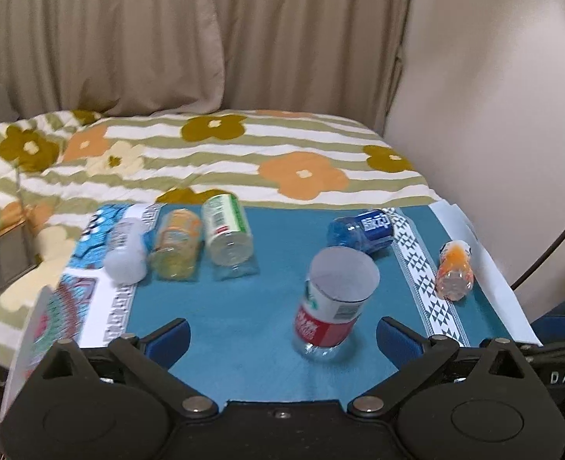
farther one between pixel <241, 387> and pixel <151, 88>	pixel <151, 88>
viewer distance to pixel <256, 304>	35.3 centimetres
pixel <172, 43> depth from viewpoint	106.2 centimetres
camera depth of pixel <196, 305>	34.1 centimetres
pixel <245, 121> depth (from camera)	113.8 centimetres
